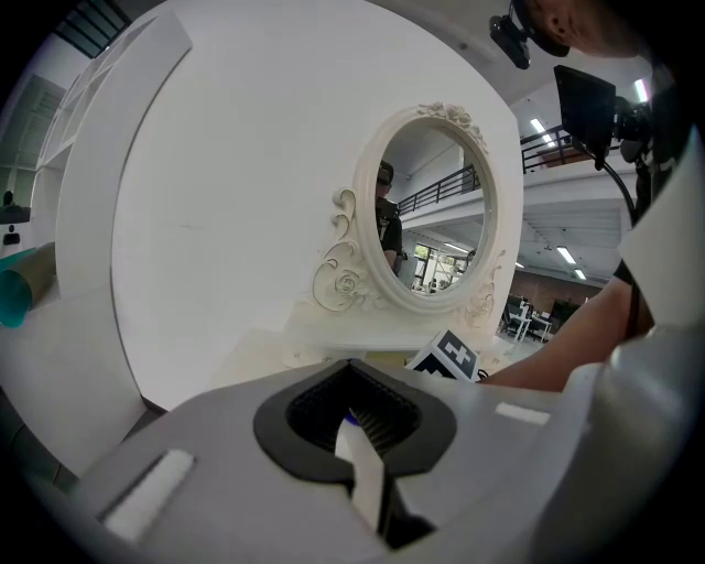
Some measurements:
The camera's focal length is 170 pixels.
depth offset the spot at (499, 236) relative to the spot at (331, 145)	8.1cm
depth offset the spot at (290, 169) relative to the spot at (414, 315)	-9.2cm
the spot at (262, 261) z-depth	41.7cm
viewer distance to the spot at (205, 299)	40.4cm
